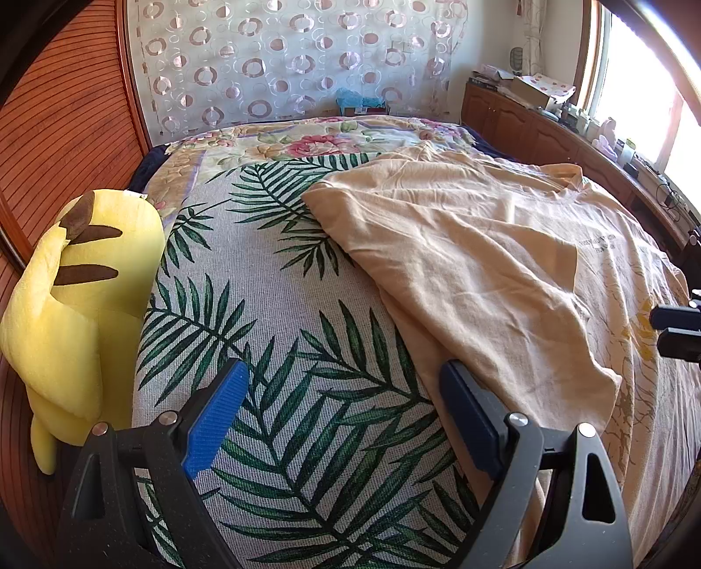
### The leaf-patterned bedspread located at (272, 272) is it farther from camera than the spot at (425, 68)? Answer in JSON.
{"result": false}

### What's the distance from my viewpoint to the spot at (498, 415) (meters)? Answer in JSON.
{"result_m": 0.071}

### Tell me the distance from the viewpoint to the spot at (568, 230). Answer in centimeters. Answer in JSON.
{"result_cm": 18.7}

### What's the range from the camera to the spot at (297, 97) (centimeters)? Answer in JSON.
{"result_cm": 141.7}

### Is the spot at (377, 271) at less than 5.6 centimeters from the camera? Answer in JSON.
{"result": false}

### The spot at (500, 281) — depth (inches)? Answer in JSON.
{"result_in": 5.1}

